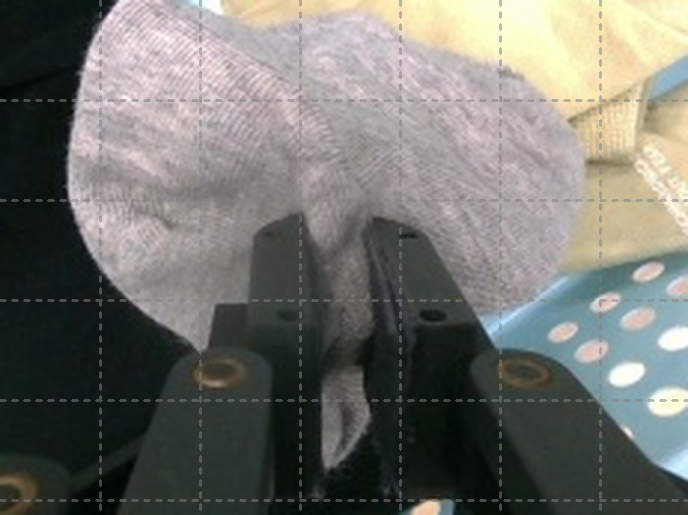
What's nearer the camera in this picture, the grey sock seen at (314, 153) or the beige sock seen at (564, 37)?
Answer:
Weighing the grey sock seen at (314, 153) against the beige sock seen at (564, 37) for camera distance, the nearer is the grey sock.
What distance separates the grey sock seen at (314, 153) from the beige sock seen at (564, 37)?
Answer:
Taking depth into account, the grey sock seen at (314, 153) and the beige sock seen at (564, 37) are 4.4 inches apart.
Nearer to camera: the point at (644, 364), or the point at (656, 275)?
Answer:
From the camera's viewpoint, the closer of the point at (644, 364) and the point at (656, 275) is the point at (644, 364).
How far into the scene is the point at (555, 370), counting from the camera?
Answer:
The point at (555, 370) is at a depth of 2.9 inches.
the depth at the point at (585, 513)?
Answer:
The point at (585, 513) appears at a camera distance of 2.2 inches.
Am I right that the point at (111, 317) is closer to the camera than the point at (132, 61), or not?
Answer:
no
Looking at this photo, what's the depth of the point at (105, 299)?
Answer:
In camera coordinates, the point at (105, 299) has a depth of 7.3 inches.
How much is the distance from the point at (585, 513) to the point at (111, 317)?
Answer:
A string stretched from the point at (585, 513) to the point at (111, 317) would measure 6.3 inches.
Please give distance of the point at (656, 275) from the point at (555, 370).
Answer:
The point at (656, 275) and the point at (555, 370) sit about 5.3 inches from each other.
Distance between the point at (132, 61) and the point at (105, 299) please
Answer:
The direct distance between the point at (132, 61) and the point at (105, 299) works out to 4.0 inches.
